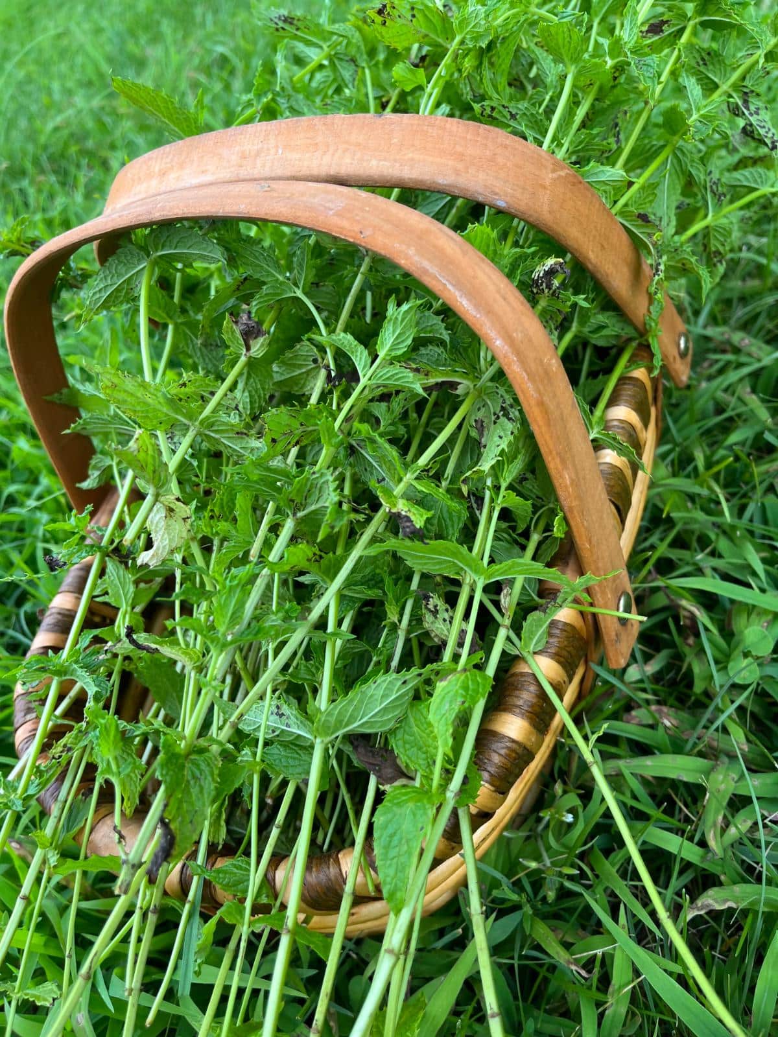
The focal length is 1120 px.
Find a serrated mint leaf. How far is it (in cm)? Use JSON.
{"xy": [400, 839], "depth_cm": 41.2}
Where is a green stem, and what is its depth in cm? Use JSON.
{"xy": [186, 447], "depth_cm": 49.7}
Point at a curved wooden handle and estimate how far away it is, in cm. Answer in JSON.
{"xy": [424, 169], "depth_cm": 49.5}
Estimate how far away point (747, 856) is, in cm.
54.4
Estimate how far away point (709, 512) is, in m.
0.685
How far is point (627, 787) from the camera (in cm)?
57.7
